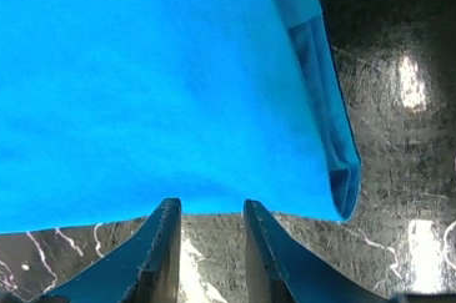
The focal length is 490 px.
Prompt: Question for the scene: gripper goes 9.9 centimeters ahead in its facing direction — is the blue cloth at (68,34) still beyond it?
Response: No.

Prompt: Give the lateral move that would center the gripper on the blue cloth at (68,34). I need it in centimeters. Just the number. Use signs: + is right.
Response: -5.1

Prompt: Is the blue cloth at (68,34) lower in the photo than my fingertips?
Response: No.

